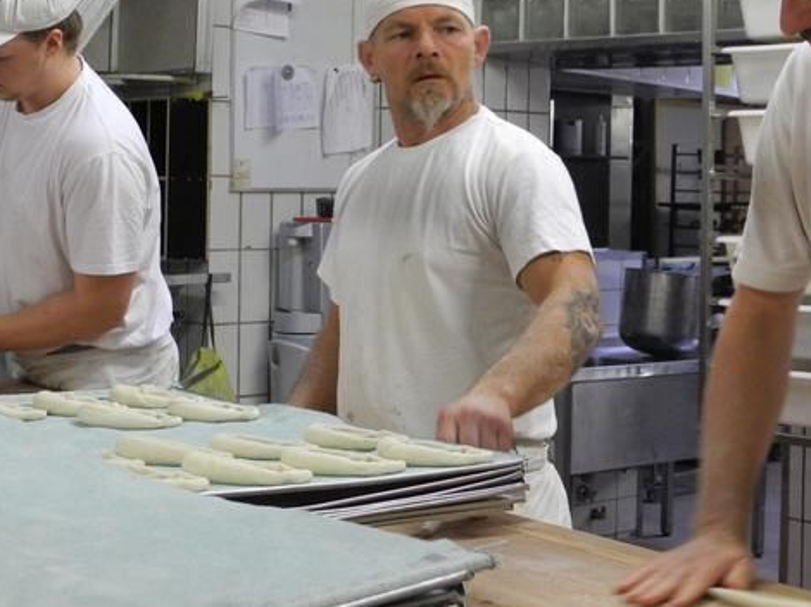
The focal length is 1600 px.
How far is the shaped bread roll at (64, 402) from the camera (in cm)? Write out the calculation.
Edges: (33, 395), (98, 400)
True span ≈ 11.6 cm
Span in pixels = √((98 - 33)² + (400 - 395)²) = 65 px
Depth = focal length · true span / span in pixels = 1600 · 11.6 / 65 = 285.5 cm
